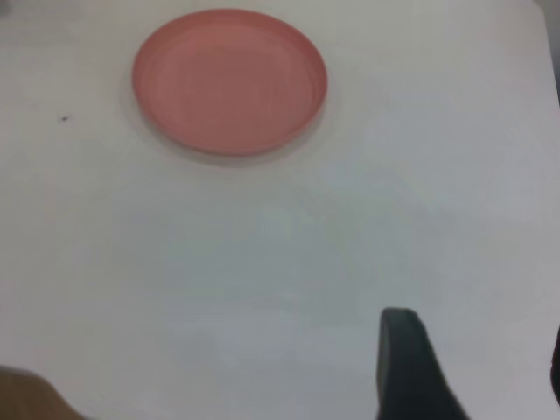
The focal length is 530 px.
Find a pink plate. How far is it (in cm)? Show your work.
Location: (230, 80)
Edge pixels: (133, 82), (326, 82)
Span in the image = 326 − 133 = 193 px
Real span ≈ 20.5 cm
Distance = focal length × real span ÷ span in the image = 530 × 20.5 ÷ 193 = 56.3 cm
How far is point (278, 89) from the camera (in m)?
0.579
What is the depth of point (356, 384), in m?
0.422
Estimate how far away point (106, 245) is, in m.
0.470
